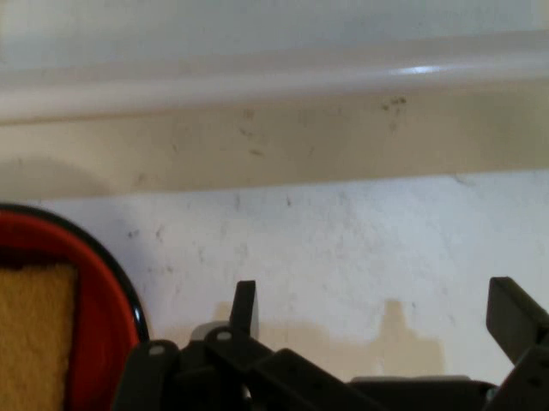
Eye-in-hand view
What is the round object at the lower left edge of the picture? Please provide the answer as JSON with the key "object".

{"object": "red bowl with a black rim"}

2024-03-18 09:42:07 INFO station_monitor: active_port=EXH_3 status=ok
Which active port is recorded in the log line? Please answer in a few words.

EXH_3

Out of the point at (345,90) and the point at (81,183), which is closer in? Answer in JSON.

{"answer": "point at (345,90)"}

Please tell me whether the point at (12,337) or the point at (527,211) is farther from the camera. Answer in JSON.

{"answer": "point at (527,211)"}

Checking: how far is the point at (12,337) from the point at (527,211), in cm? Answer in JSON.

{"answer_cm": 29.5}

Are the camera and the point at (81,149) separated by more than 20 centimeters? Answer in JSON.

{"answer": true}

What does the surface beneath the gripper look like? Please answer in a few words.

A white surface with scuff marks

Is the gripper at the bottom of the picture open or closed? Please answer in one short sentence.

The gripper is open.

